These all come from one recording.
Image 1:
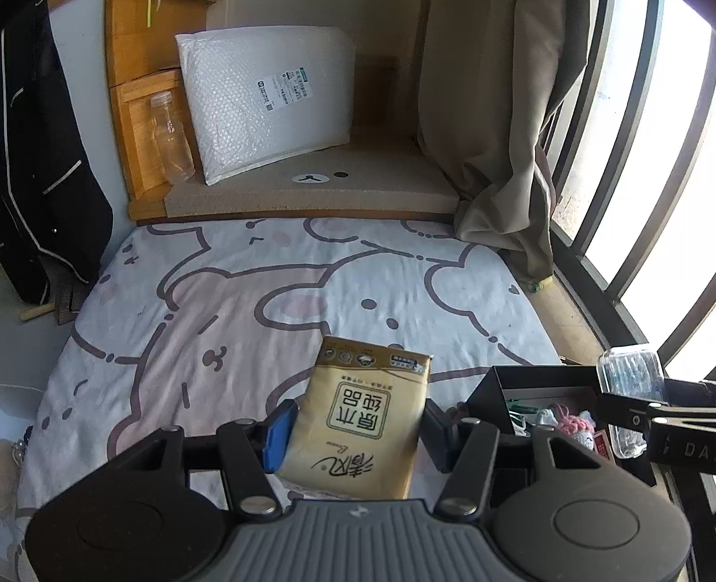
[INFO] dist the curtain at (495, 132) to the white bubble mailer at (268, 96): 44.8 centimeters
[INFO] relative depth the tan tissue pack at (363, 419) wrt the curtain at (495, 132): -43.9 centimeters
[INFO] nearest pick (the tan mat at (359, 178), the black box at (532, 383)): the black box
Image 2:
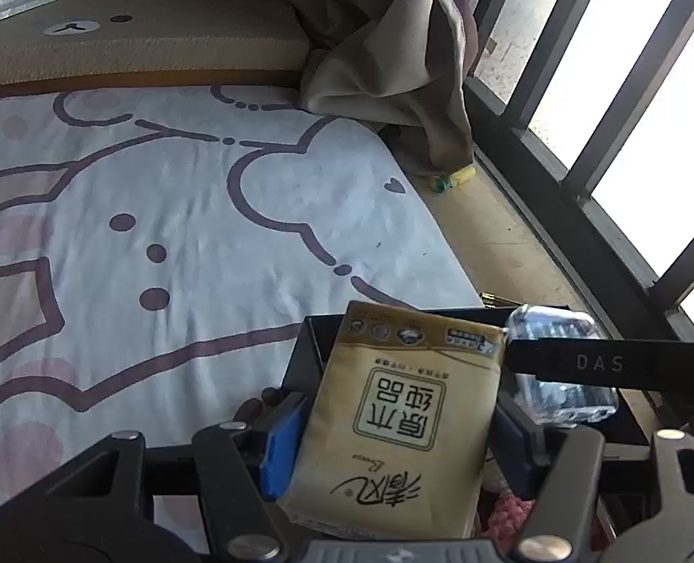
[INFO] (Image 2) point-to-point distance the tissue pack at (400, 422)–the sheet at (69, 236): 31.2 centimeters
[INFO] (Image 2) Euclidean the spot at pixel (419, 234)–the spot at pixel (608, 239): 18.1 centimeters
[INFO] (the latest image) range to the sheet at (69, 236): 33.1 centimeters
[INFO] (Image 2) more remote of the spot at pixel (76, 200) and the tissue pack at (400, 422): the spot at pixel (76, 200)
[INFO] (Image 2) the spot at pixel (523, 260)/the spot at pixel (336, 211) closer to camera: the spot at pixel (336, 211)
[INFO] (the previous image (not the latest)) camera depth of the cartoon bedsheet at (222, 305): 42.6 centimeters
